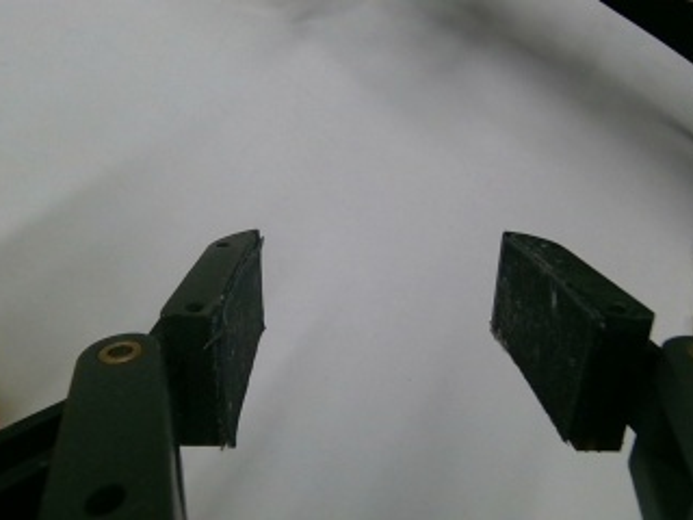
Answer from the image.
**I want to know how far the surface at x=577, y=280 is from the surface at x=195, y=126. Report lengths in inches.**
Roughly 7.3 in.

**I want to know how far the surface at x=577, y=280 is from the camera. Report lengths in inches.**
Roughly 3.3 in.

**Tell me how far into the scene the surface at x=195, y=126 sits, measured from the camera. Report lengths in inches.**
Roughly 8.5 in.

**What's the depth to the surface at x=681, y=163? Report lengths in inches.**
Roughly 13.5 in.

